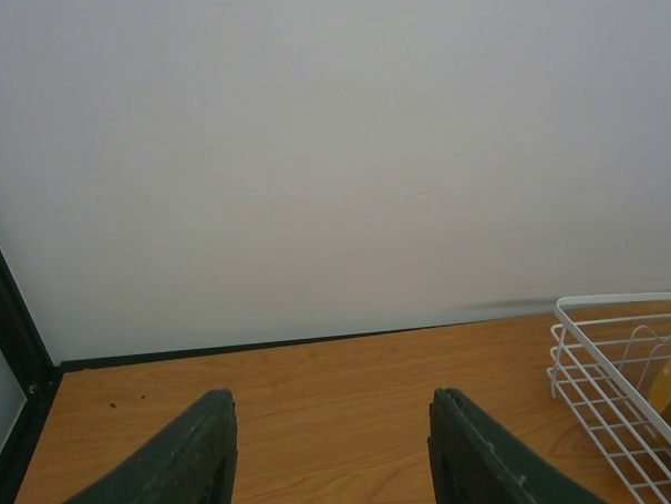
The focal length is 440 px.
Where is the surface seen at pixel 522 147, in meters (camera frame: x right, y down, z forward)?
(0.208, -0.116, 0.487)

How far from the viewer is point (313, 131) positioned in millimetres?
432

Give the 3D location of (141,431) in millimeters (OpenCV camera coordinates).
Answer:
(-199, 183, 432)

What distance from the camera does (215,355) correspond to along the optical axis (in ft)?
1.790

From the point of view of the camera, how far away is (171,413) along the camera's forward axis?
452 mm

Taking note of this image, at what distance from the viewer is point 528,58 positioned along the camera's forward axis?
0.434 m

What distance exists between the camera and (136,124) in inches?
15.61

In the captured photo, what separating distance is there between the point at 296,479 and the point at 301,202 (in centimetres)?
27.6

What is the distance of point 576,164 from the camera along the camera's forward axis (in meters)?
0.514

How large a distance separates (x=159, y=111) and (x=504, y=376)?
47.5 centimetres

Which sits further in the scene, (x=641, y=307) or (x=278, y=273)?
(x=641, y=307)

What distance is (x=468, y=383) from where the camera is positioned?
19.97 inches

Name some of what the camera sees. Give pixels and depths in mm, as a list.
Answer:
- black frame post (3, 312): 449 mm

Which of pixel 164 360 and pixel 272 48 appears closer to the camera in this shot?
pixel 272 48

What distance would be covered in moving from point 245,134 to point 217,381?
276 millimetres

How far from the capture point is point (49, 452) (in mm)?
406

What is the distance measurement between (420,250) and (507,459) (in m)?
0.484
